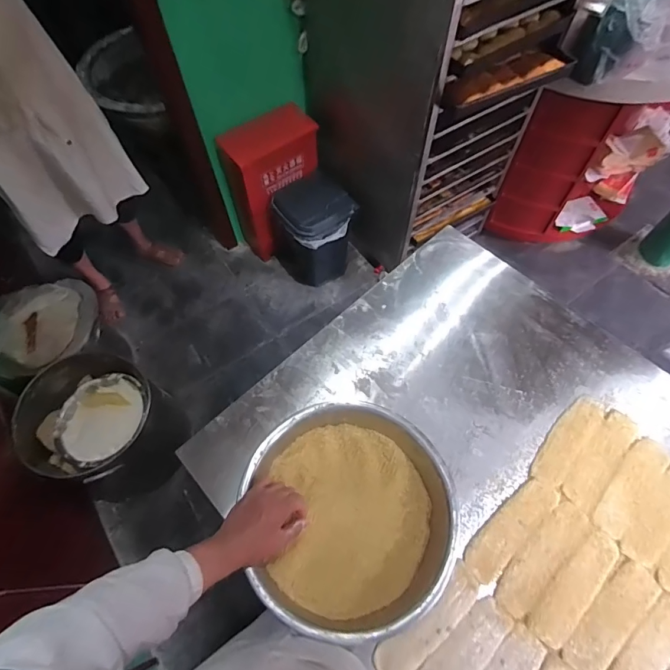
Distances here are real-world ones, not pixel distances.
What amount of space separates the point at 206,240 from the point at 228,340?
59.5cm

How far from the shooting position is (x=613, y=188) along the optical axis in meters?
2.108

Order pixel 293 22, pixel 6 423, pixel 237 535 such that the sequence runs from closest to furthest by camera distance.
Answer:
pixel 237 535 < pixel 6 423 < pixel 293 22

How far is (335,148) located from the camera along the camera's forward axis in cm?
165.2

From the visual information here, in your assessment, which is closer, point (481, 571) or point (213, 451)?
point (481, 571)

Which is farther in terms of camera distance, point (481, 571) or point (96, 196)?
point (96, 196)

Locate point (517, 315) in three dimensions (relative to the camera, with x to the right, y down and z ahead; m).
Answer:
(0.397, -0.043, 0.901)

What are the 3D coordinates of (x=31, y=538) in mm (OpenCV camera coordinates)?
(-936, 625, 1236)

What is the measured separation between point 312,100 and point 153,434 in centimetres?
142.4

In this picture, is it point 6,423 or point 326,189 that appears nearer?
point 6,423

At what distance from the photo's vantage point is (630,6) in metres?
1.129

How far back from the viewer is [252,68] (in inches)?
57.17

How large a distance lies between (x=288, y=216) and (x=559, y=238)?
1.317m

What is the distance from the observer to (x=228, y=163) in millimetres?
1689

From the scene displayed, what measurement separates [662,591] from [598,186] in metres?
2.061

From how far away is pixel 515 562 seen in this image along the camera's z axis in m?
0.671

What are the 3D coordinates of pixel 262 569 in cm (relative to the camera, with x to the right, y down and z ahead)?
(-10.8, 35.0, 60.6)

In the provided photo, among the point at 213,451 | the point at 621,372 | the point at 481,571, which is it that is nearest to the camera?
the point at 481,571

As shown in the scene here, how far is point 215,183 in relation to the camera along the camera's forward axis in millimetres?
1814

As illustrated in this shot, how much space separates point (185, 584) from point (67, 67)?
4.732ft

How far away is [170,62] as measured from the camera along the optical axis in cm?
136.8

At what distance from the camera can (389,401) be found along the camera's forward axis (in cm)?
80.8

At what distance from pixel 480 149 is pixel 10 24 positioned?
4.655 feet
